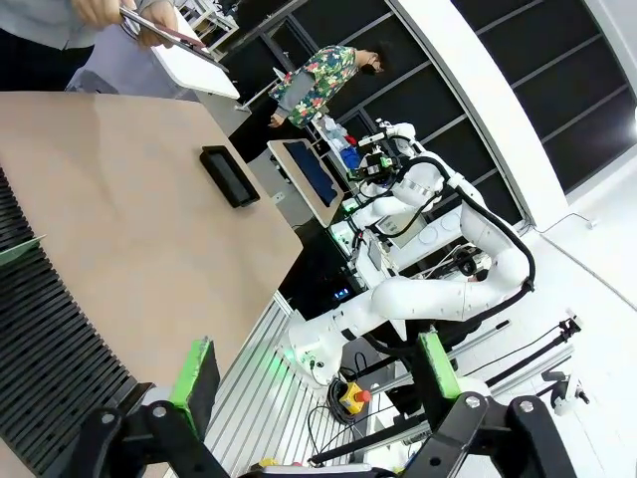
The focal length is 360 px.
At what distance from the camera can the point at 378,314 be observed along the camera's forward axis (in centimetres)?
97.0

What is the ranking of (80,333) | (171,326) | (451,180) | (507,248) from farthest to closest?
(451,180), (507,248), (171,326), (80,333)

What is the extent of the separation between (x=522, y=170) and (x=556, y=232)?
949 mm

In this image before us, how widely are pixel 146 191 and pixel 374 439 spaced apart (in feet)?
2.26

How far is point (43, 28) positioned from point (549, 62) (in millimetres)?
5489

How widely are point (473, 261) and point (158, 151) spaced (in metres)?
1.73

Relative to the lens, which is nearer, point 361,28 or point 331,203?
point 331,203

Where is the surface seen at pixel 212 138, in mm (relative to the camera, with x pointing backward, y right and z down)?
(-1006, -311, -312)

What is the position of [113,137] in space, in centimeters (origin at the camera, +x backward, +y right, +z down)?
(-59.8, -39.2, -20.5)

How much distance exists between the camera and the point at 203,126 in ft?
3.28

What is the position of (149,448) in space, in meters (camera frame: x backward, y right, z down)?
(-0.088, -0.050, 0.061)

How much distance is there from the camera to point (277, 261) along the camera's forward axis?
94.5 cm

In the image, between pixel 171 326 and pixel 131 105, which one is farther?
pixel 131 105

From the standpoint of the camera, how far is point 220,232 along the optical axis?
783 mm

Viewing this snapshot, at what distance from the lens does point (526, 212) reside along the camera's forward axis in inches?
177.07

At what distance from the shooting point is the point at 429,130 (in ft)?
14.81

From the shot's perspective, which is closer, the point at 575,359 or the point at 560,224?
the point at 575,359

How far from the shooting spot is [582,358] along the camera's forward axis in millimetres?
2244

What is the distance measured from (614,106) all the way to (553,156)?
4.902 feet

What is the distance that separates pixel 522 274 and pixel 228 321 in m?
0.72

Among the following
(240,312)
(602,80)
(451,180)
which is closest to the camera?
(240,312)

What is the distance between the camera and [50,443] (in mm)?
228

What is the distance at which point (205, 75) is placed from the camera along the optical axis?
1321 millimetres
